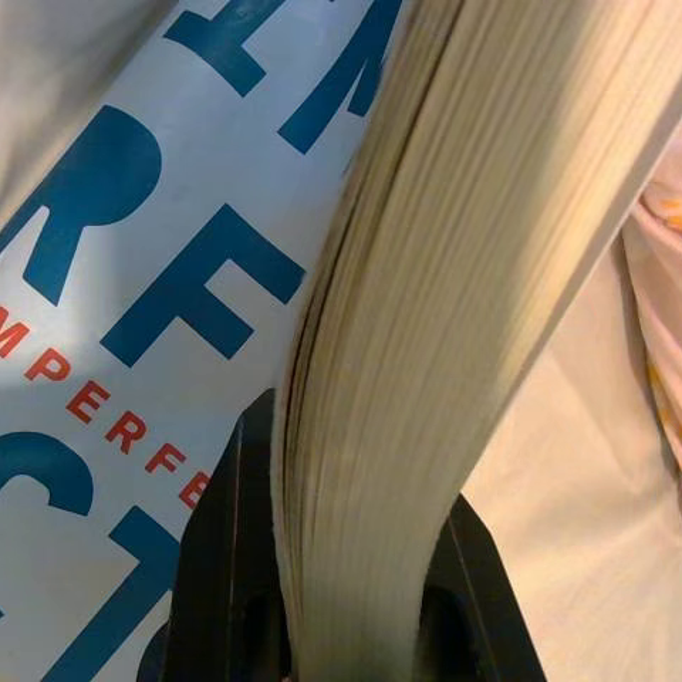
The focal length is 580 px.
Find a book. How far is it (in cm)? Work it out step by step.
Location: (523, 121)
Edge pixels: (322, 252), (537, 354)
Apparent size = √((537 - 322)² + (354 - 252)²) = 238 px
True size ≈ 2.5 cm
Distance = focal length · true size / apparent size = 580 · 2.5 / 238 = 6.1 cm
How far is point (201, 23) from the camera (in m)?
0.123
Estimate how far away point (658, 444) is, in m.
0.279
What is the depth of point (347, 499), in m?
0.061
